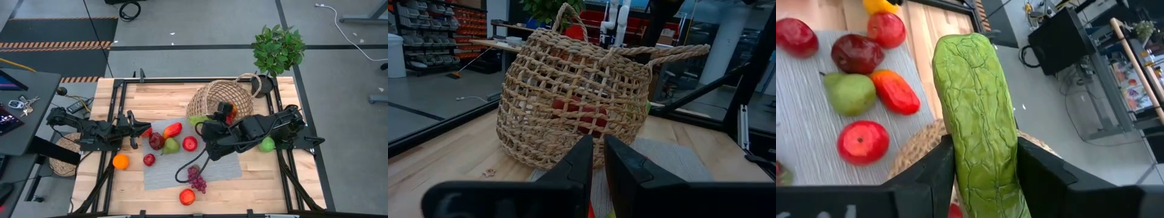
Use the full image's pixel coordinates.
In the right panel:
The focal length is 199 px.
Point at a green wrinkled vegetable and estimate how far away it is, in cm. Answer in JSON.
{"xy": [979, 115], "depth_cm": 9.4}
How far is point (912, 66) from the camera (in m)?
0.491
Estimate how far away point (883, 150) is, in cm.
33.5
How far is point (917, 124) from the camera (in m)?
0.446
